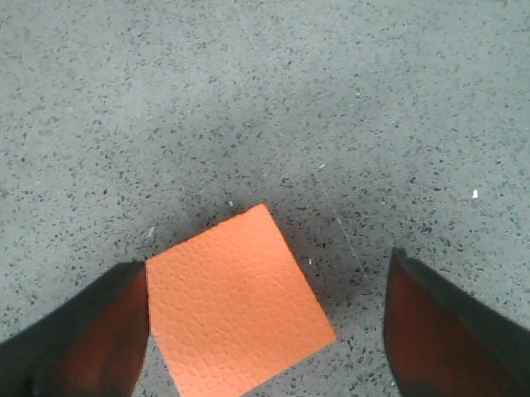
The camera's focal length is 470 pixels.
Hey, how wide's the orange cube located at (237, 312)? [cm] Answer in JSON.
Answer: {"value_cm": 5.8}
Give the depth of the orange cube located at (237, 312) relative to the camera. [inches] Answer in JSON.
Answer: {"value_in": 6.9}
